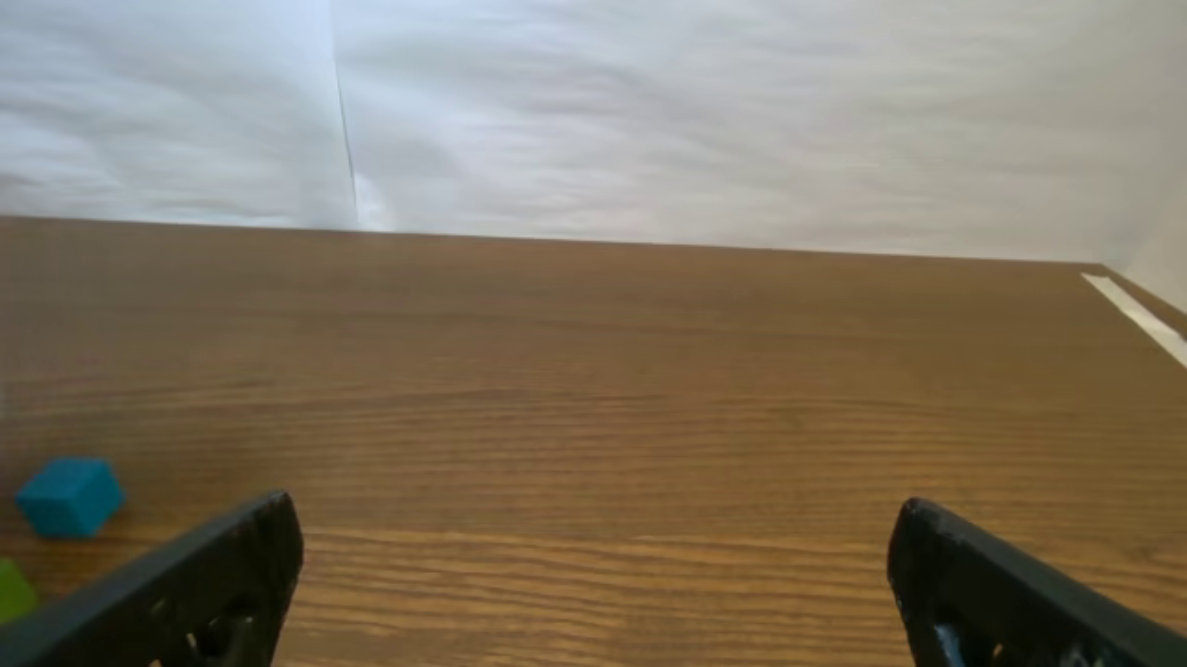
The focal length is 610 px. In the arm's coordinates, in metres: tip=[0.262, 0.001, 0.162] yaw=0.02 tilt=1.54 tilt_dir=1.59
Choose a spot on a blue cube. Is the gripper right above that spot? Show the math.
Blue cube: pixel (69, 495)
Spot straight below the gripper: below the image
Error right in the image ≈ -0.246 m
Error up in the image ≈ 0.138 m
Image right, in the arm's axes = (cos(yaw), sin(yaw)) = (cos(0.02), sin(0.02)) = (1.000, 0.020)
Image up, in the arm's axes = (-sin(yaw), cos(yaw)) = (-0.020, 1.000)
Move = error right × image right + error up × image up = -0.246 × (1.000, 0.020) + 0.138 × (-0.020, 1.000) = (-0.249, 0.133) m
Goal = tip + move = (0.262, 0.001) + (-0.249, 0.133) = (0.013, 0.134) m
Distance to move = √((-0.249)² + 0.133²) = 0.282 m
Lined up (within 0.02 m)? 0.282 ≥ 0.02, so no
